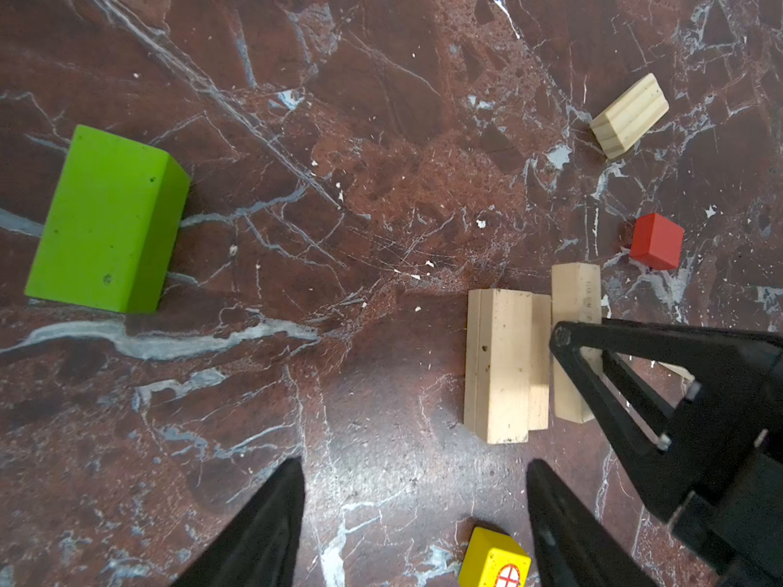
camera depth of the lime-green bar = 12.6 centimeters
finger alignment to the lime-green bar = 11.6 centimeters to the left, then 5.3 centimeters up
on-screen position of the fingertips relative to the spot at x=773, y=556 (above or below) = above
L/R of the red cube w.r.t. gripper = right
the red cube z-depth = 23.4 centimeters
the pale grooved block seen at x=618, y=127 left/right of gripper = right
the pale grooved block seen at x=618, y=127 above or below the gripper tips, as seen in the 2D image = above
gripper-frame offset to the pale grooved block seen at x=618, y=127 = 14.1 centimeters to the right, then 8.1 centimeters up, then 18.8 centimeters forward
